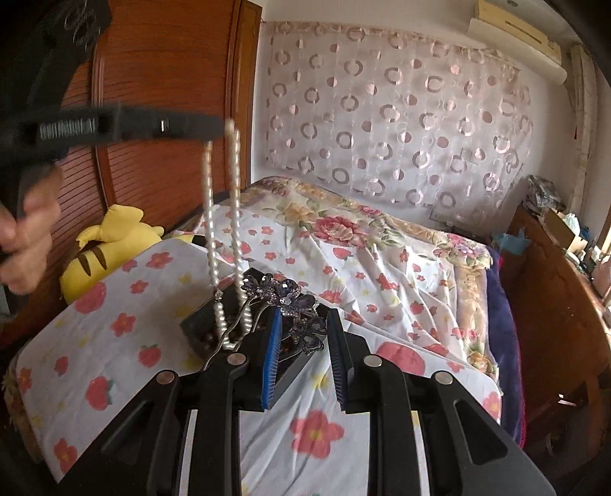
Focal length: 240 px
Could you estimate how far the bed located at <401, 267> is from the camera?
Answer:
about 84.6cm
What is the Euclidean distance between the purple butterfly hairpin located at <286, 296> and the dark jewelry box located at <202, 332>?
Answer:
about 17.8cm
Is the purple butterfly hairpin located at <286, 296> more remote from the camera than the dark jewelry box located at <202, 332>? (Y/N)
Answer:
N
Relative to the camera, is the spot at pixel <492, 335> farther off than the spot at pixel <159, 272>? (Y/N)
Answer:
Y
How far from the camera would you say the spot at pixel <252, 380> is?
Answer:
about 7.2cm
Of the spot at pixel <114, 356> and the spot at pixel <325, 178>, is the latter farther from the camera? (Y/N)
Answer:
Y
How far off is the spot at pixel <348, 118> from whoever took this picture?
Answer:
about 162.1cm
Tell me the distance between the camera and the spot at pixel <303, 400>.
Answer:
about 22.7cm
